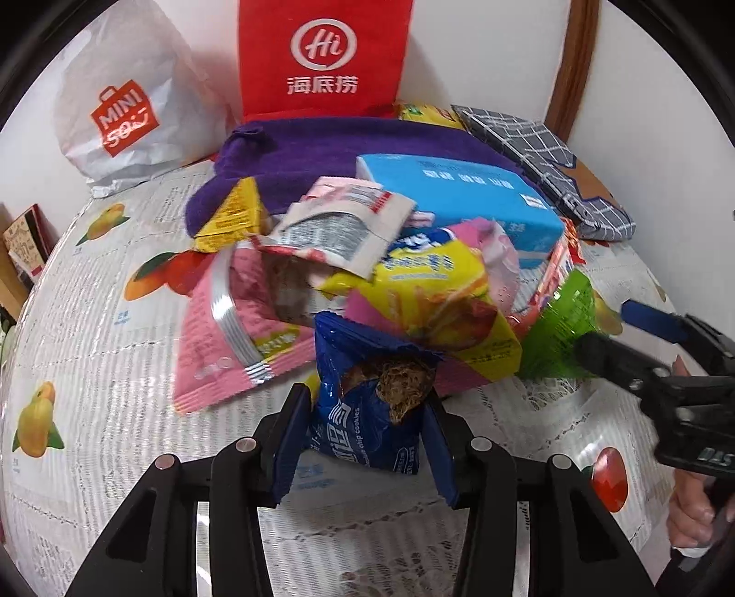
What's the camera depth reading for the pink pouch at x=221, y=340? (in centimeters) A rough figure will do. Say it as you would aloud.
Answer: Eleven centimetres.
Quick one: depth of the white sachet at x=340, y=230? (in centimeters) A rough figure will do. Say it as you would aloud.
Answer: Twelve centimetres.
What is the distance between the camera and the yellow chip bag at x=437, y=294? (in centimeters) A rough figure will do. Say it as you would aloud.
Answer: Eleven centimetres.
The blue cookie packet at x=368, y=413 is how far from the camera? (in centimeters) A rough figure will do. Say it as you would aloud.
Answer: Ten centimetres.
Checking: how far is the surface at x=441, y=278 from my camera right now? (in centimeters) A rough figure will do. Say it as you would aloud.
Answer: Eleven centimetres.
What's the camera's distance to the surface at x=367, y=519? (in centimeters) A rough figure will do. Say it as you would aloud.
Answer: Ten centimetres.
